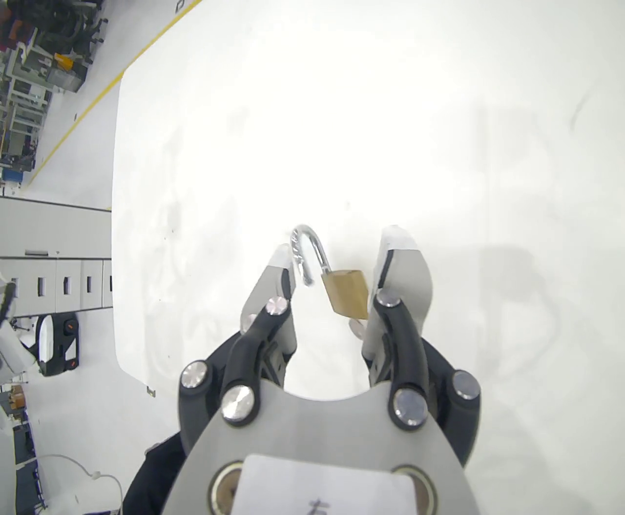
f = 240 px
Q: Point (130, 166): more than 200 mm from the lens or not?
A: yep
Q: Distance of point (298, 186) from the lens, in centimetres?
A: Looks like 22 cm.
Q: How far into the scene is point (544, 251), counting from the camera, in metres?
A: Approximately 0.13 m.
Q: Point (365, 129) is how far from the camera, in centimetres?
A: Close to 19 cm.
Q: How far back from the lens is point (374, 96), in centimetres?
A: Its depth is about 19 cm.
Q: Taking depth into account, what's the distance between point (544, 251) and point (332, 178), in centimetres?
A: The distance is about 15 cm.
